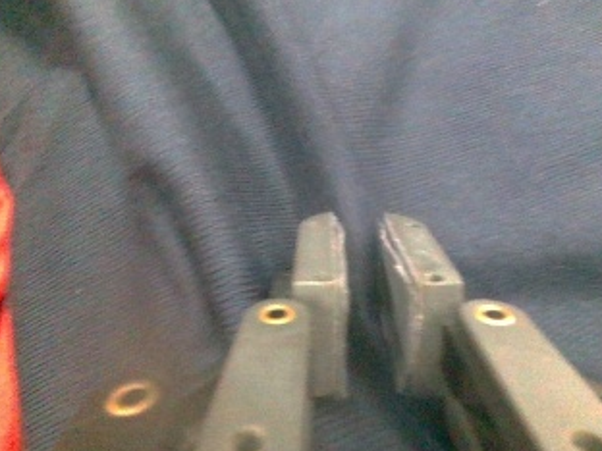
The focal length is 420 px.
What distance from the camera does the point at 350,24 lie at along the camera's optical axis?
0.584 ft

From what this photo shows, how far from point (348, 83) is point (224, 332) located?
0.11 m

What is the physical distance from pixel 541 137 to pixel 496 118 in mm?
18

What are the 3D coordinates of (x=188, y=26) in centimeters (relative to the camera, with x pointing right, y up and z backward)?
(-4.5, 7.9, -16.7)

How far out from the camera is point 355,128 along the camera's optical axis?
0.16 meters

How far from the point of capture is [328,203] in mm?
123

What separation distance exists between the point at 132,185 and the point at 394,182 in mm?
91

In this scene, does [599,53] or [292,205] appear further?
[599,53]

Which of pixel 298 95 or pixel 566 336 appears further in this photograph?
pixel 298 95

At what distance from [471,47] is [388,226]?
108 mm

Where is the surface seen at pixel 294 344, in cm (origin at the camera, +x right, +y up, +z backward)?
(-0.1, -1.8, -6.5)

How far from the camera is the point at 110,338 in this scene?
124mm

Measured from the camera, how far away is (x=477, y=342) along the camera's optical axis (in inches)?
2.48

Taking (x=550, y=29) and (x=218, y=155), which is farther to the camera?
(x=550, y=29)

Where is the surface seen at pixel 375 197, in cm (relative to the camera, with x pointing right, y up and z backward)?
(2.5, 0.9, -14.0)

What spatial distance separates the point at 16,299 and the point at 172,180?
78 mm

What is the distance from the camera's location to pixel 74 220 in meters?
0.16

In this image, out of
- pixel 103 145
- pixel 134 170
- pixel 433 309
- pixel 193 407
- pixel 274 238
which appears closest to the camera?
pixel 193 407

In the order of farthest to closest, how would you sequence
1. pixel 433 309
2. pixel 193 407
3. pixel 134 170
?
pixel 134 170 → pixel 433 309 → pixel 193 407

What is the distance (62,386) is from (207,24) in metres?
0.14

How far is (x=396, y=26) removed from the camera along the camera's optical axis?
0.17 meters

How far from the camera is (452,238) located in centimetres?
12.5

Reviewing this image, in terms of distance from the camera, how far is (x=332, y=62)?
6.73 inches
